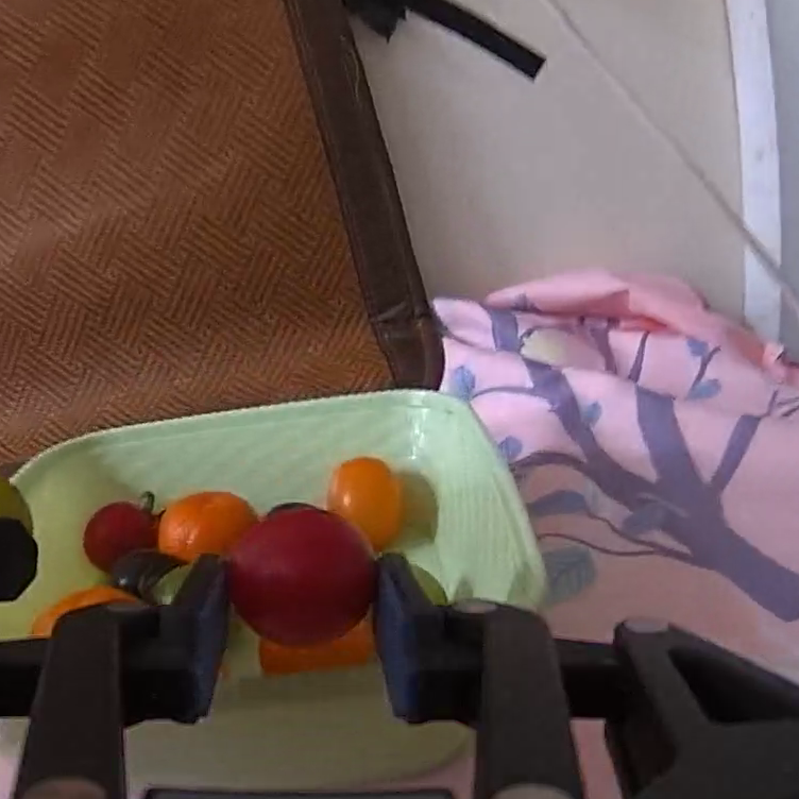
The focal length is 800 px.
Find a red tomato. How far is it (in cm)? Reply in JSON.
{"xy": [301, 574], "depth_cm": 13.1}
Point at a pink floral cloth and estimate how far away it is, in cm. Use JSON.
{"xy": [696, 482], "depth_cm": 29.2}
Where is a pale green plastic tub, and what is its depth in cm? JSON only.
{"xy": [312, 727], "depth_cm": 16.6}
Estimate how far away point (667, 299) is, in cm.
43.9
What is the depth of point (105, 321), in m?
0.45
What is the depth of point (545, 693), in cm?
7.4
